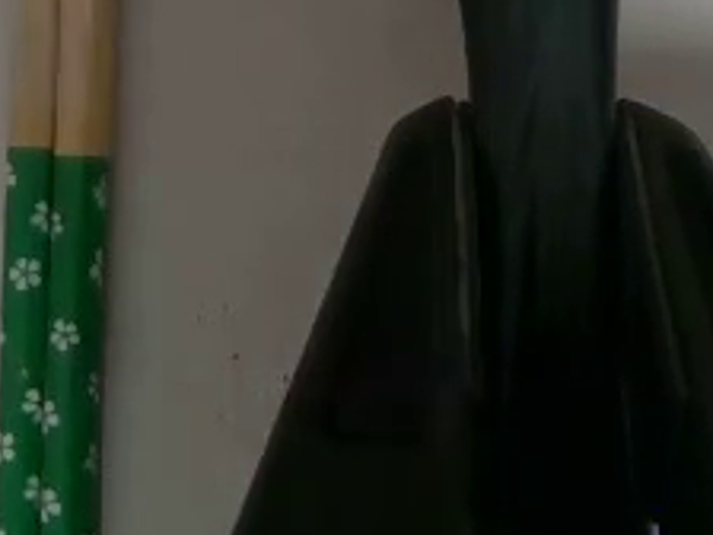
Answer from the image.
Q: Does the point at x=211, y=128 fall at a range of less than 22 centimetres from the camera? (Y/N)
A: Y
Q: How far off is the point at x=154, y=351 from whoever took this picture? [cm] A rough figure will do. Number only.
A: 16
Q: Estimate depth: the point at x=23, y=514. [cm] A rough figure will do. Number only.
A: 15
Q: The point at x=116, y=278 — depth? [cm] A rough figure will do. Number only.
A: 16
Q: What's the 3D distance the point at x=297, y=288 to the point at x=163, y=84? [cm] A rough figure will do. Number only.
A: 4
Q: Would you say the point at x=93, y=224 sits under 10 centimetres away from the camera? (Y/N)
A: N
